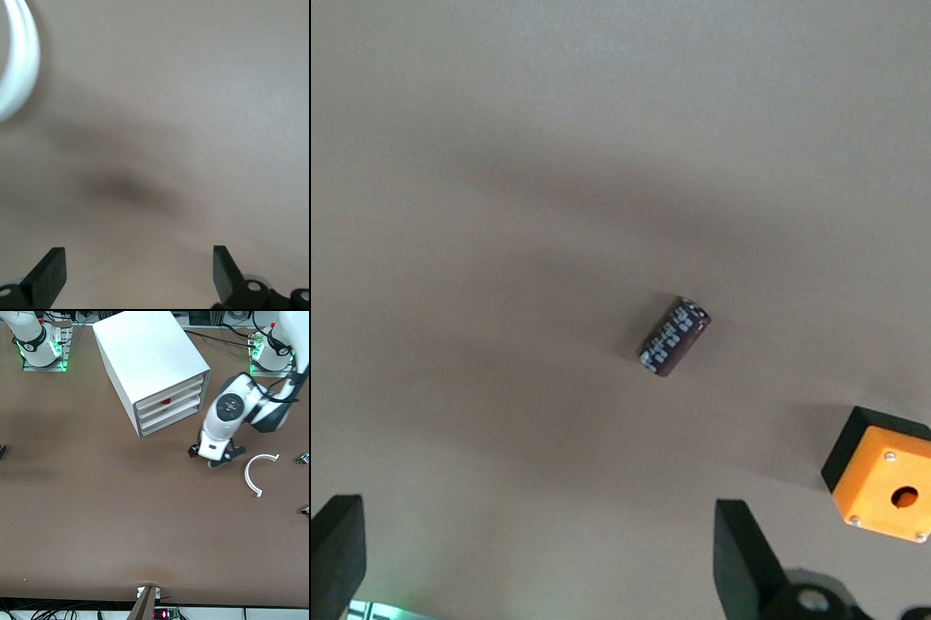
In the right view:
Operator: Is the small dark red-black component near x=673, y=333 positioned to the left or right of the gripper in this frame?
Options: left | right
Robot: right
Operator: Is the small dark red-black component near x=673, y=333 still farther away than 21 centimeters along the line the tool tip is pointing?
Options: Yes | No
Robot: Yes
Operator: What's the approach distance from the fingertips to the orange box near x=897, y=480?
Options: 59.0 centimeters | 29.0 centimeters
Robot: 29.0 centimeters
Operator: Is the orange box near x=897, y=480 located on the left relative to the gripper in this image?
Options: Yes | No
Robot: No
